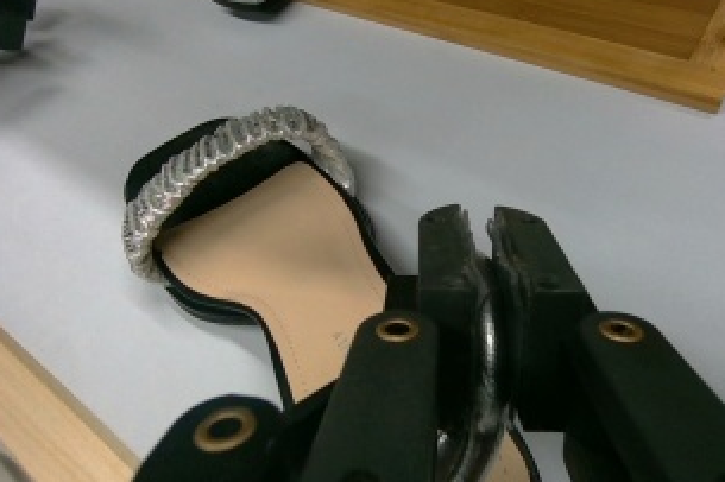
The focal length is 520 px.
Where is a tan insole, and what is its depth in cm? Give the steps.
Location: (269, 255)
Edges: (247, 308), (348, 211)
Apparent size = √((348 − 247)² + (308 − 211)²) = 140 px
Real size ≈ 5.3 cm
Depth = focal length × real size ÷ apparent size = 520 × 5.3 ÷ 140 = 19.7 cm
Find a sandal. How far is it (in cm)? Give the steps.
Location: (248, 231)
Edges: (197, 314), (342, 153)
Apparent size = √((342 − 197)² + (314 − 153)²) = 217 px
Real size ≈ 9.0 cm
Depth = focal length × real size ÷ apparent size = 520 × 9.0 ÷ 217 = 21.6 cm
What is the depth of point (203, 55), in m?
0.328
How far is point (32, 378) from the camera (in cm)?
21.8
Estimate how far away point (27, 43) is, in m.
0.372
